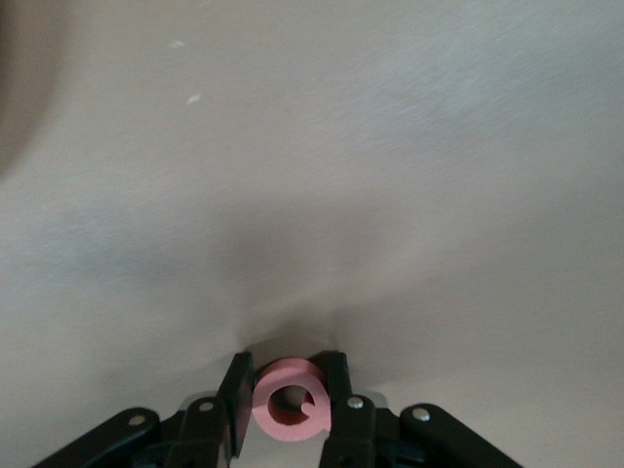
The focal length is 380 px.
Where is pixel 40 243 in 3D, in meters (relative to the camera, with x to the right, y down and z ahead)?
(-0.112, 0.003, 0.153)

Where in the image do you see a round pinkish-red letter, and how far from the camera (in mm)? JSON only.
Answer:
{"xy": [265, 405], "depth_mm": 153}

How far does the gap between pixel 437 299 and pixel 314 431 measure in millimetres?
74

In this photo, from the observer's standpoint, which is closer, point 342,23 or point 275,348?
point 342,23

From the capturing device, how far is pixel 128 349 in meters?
0.161

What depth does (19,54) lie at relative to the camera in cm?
14.2

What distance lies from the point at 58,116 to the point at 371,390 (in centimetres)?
16.9

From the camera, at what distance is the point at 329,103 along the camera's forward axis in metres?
0.144

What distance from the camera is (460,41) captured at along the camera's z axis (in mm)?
140

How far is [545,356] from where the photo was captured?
0.524ft

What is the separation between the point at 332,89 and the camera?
0.143m

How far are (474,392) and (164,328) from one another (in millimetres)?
136

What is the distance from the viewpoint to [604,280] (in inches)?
6.07

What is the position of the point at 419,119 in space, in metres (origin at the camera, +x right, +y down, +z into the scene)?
(0.041, -0.045, 0.145)

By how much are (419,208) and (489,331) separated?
61mm

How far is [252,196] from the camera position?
0.491 feet
